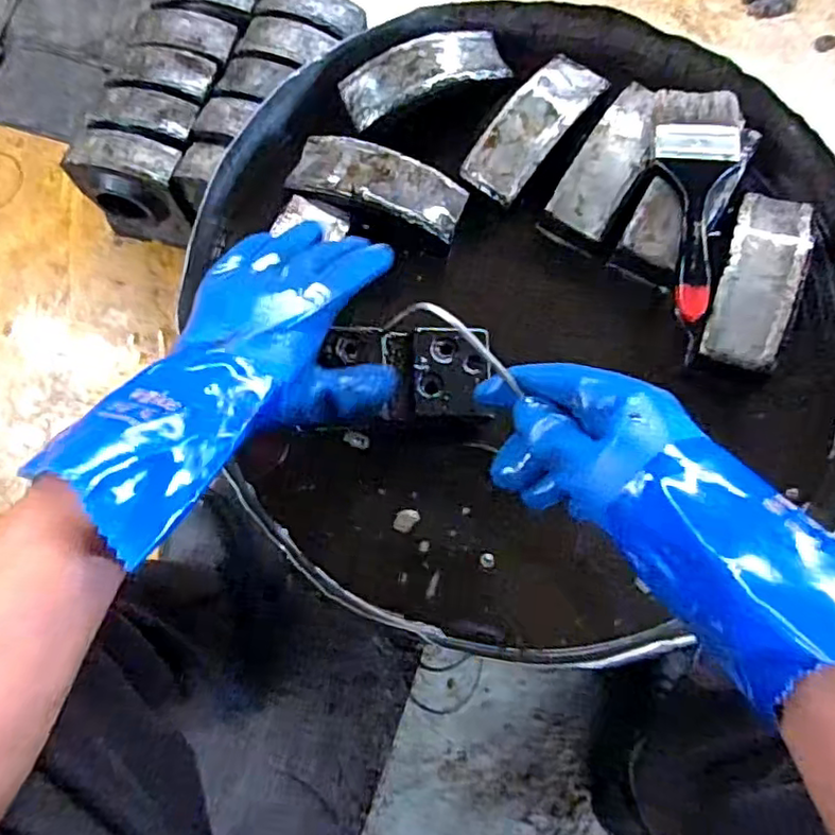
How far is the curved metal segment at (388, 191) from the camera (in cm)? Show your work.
Edge pixels: (299, 158), (463, 211)
Actual span across the view ≈ 15.6 cm
Span in pixels = sqrt((463 - 299)^2 + (211 - 158)^2) = 172 px
Focal length ≈ 650 px
Distance from the camera = focal length * actual span / span in pixels = 650 * 15.6 / 172 = 59.0 cm
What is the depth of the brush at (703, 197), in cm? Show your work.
Edge pixels: (730, 121), (679, 321)
Actual span across the view ≈ 17.3 cm
Span in pixels = sqrt((730 - 679)^2 + (321 - 121)^2) = 206 px
Distance from the camera = focal length * actual span / span in pixels = 650 * 17.3 / 206 = 54.6 cm
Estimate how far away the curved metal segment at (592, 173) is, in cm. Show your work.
Edge pixels: (653, 92), (568, 235)
Actual span across the view ≈ 15.2 cm
Span in pixels = sqrt((653 - 568)^2 + (235 - 92)^2) = 166 px
Distance from the camera = focal length * actual span / span in pixels = 650 * 15.2 / 166 = 59.5 cm
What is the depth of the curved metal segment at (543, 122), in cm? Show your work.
Edge pixels: (582, 66), (479, 191)
Actual span across the view ≈ 14.9 cm
Span in pixels = sqrt((582 - 479)^2 + (191 - 66)^2) = 162 px
Distance from the camera = focal length * actual span / span in pixels = 650 * 14.9 / 162 = 59.8 cm
